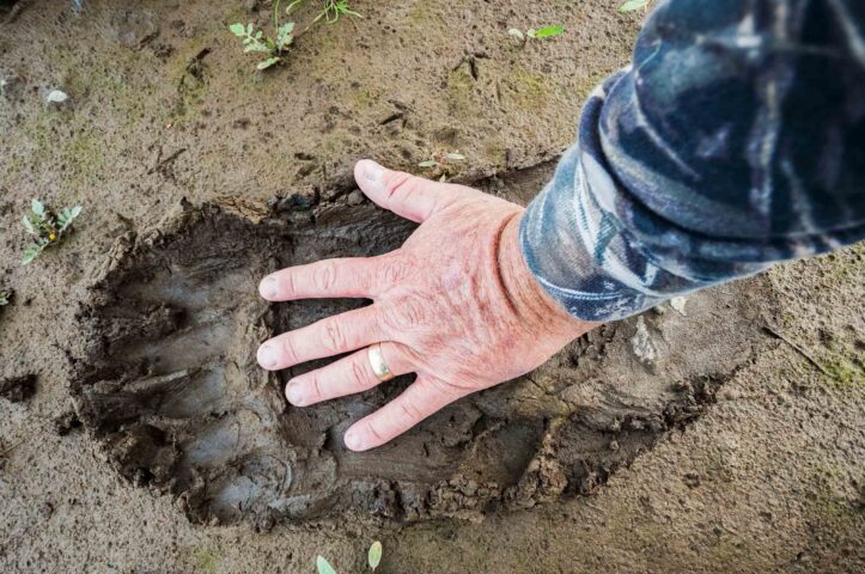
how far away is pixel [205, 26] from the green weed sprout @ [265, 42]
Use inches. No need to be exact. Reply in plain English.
Estimated: 2 in.
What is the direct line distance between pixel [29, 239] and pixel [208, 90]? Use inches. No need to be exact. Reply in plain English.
That's roughly 6 in.
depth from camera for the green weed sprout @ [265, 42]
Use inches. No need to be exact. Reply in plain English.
I'd estimate 21 in.
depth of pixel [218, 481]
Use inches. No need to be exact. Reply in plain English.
Roughly 18 in.
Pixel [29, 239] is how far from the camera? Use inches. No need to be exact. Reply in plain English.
Around 20 in.
